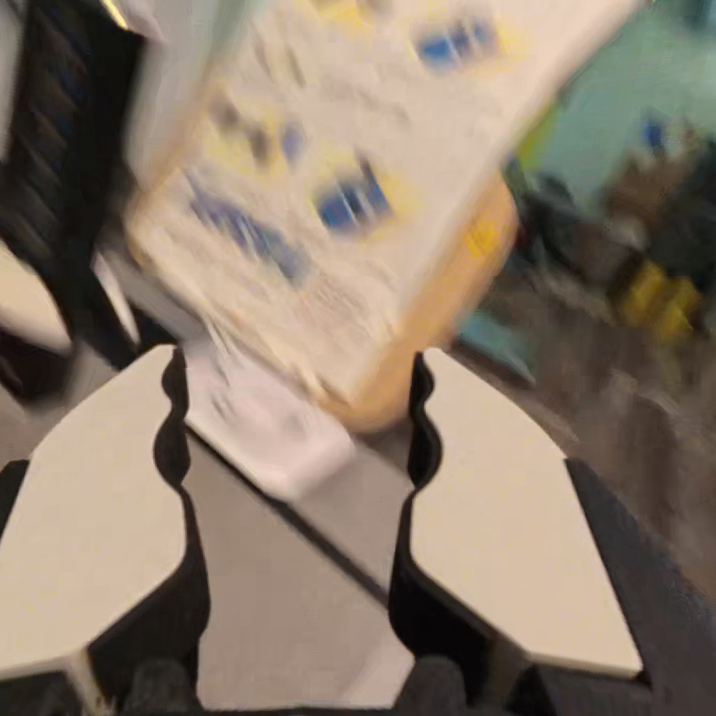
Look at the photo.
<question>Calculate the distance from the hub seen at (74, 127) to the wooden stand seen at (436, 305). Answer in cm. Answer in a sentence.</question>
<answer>It comes to 30.7 cm.</answer>
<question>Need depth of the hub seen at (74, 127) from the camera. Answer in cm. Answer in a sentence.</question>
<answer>The hub seen at (74, 127) sits about 18.0 cm away.</answer>
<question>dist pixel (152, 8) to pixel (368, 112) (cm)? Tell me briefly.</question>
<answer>Roughly 348.3 cm.</answer>
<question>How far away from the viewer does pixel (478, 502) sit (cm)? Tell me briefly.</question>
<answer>Maybe 8.4 cm.</answer>
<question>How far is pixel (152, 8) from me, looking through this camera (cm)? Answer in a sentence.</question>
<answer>That's 314.6 cm.</answer>
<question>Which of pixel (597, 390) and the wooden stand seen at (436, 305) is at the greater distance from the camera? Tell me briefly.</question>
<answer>Pixel (597, 390).</answer>
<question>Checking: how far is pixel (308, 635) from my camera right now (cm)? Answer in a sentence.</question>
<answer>That's 41.1 cm.</answer>
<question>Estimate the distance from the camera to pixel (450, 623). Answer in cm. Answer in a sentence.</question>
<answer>That's 6.8 cm.</answer>
